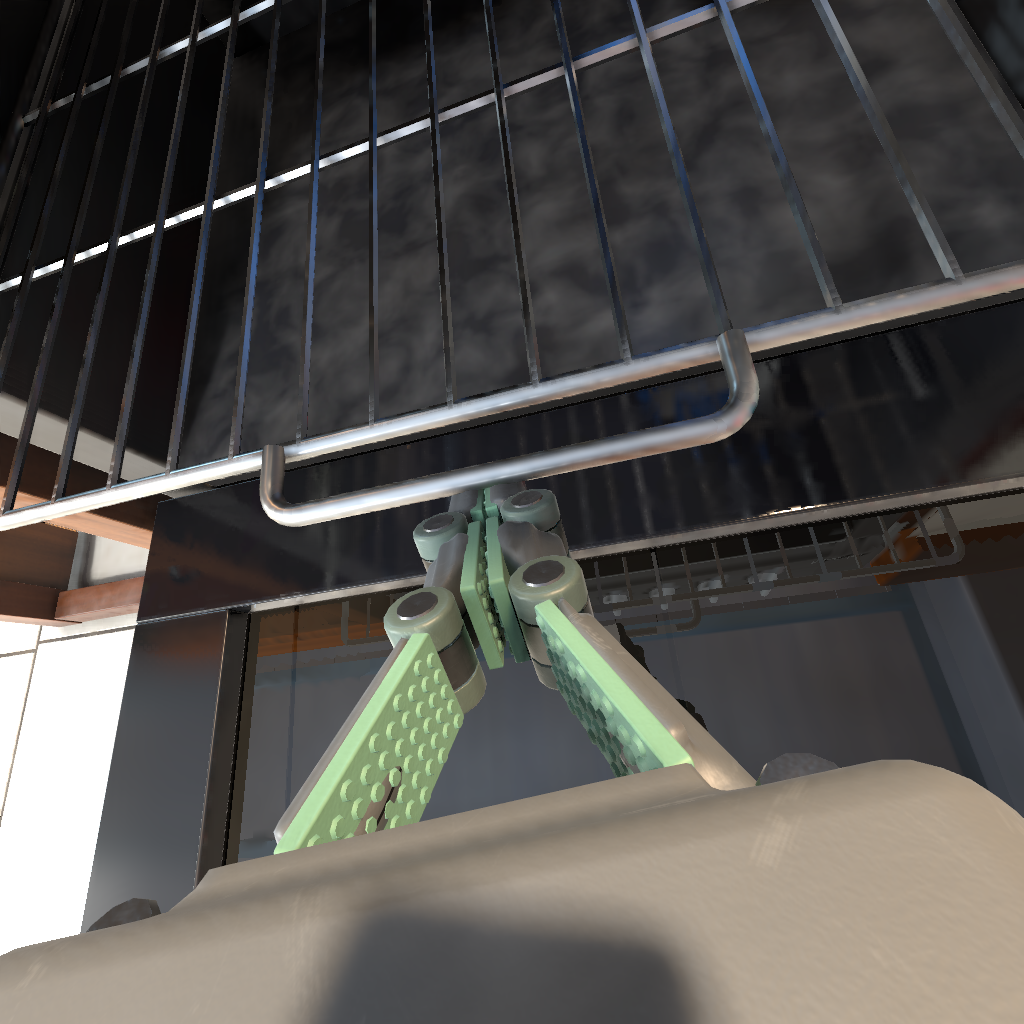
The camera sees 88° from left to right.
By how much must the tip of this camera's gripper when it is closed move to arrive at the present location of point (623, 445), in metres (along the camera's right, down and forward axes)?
(0.038, -0.022, -0.019)

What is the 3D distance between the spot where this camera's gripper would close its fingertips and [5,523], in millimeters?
220

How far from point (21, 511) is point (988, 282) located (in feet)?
1.157

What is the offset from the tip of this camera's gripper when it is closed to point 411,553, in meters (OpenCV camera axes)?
(-0.066, 0.026, 0.203)

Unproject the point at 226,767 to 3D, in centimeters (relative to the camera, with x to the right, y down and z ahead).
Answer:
(-20.4, 18.2, 37.4)

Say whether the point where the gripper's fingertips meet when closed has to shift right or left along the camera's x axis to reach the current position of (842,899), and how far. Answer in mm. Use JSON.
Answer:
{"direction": "right", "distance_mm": 27}

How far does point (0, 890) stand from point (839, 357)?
1.207 m

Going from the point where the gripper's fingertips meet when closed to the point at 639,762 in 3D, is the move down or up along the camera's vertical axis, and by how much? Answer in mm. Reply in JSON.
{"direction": "down", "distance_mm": 31}

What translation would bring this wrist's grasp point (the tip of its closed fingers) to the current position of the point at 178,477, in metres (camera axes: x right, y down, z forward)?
(-0.124, -0.017, 0.034)

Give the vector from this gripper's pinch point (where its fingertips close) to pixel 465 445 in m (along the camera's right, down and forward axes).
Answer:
(-0.029, -0.053, 0.221)

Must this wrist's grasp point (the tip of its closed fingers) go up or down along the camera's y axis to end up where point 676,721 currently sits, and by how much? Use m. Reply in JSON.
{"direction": "down", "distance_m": 0.025}

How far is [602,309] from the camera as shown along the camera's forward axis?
370 mm

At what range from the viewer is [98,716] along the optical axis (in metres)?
0.793

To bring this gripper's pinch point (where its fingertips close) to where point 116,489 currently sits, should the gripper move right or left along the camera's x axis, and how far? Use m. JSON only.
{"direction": "left", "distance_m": 0.154}

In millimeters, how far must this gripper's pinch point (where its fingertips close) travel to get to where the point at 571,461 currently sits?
33

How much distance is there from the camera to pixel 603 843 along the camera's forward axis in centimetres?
4.1

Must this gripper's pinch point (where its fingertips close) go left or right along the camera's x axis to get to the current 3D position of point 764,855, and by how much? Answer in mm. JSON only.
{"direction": "right", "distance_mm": 23}

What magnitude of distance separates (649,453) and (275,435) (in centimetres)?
35.6

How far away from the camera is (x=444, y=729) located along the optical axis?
4.13 inches

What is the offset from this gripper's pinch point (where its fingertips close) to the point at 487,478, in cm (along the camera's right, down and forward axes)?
(-0.2, -1.4, -0.9)
